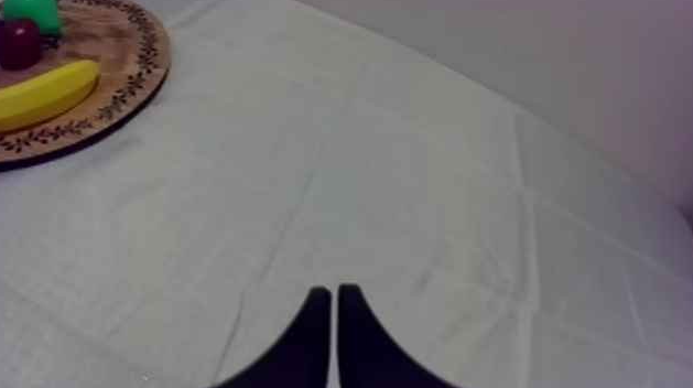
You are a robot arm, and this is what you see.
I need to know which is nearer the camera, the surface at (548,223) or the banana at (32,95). banana at (32,95)
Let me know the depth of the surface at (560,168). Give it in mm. 513
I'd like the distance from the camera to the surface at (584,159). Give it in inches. 22
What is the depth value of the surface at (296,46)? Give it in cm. 53
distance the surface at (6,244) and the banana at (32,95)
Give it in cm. 14
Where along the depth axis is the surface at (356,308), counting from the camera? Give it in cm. 9
